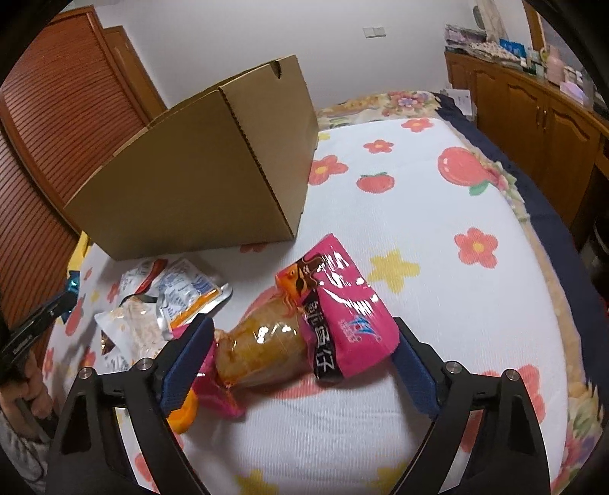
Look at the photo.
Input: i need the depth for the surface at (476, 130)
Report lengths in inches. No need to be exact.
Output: 25 inches.
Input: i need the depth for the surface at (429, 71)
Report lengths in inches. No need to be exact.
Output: 51 inches.
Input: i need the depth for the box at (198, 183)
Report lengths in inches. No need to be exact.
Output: 6 inches.
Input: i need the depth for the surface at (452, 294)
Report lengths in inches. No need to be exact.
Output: 5 inches.
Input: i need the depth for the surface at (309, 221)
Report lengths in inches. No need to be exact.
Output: 8 inches.
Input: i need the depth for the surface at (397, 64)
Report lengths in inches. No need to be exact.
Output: 52 inches.
